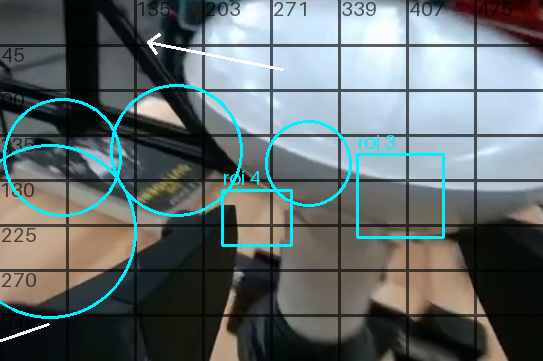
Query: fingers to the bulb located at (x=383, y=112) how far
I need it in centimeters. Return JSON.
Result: {"value_cm": 3.7}
